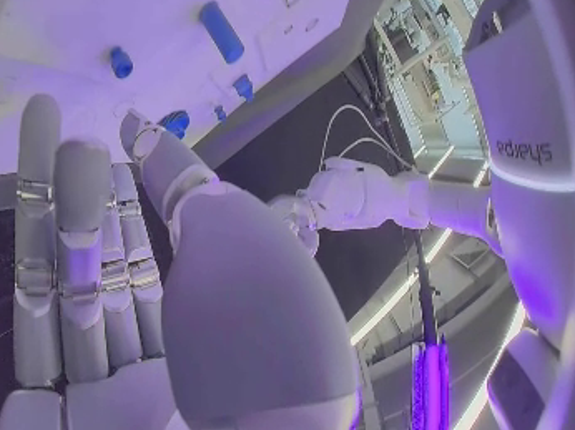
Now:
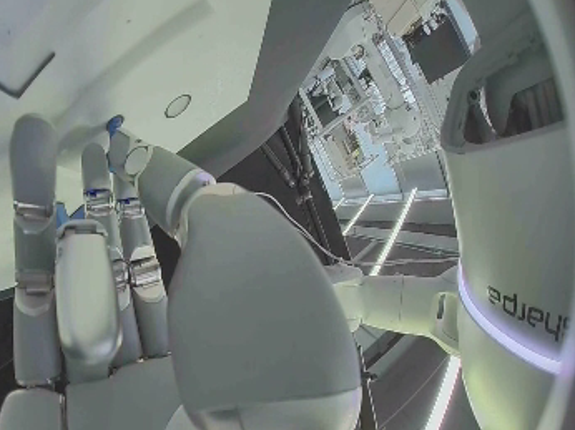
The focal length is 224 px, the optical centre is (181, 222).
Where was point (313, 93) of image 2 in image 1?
[389, 27]
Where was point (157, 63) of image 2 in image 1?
[309, 4]
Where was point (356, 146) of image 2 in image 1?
[436, 88]
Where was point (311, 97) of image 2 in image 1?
[388, 30]
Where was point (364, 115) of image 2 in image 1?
[444, 55]
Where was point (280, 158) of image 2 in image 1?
[359, 82]
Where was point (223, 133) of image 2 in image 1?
[321, 51]
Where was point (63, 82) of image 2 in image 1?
[282, 7]
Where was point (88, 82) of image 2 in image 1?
[288, 9]
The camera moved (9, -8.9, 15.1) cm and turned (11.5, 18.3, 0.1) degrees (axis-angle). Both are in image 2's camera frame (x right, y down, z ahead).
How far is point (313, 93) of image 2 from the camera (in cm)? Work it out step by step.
In image 1: (389, 27)
Lens distortion: too large to triangulate
Depth by eye ≈ 322.3 cm
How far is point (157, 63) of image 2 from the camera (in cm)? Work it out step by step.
In image 1: (309, 4)
Lens distortion: too large to triangulate
Depth by eye ≈ 10.8 cm
